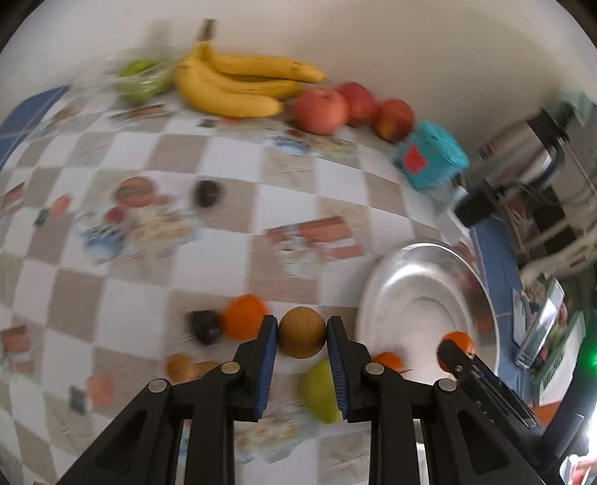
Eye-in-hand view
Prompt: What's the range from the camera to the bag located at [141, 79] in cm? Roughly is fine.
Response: 22 centimeters.

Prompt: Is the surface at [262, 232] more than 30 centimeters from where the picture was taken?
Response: No.

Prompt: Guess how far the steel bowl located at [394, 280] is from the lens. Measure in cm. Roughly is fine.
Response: 24 centimeters.

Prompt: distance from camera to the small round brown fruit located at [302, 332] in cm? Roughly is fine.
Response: 11 centimeters.

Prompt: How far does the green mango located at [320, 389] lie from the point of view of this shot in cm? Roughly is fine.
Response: 15 centimeters.

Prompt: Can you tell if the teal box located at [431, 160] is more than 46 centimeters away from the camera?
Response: No.

